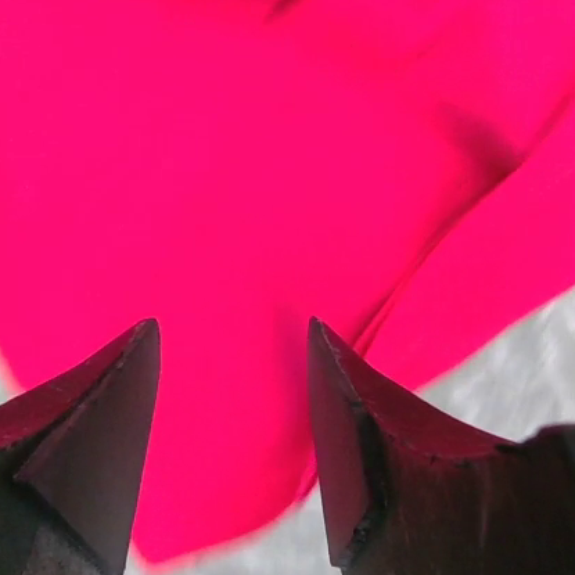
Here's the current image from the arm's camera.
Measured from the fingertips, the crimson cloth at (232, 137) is 11 centimetres away.
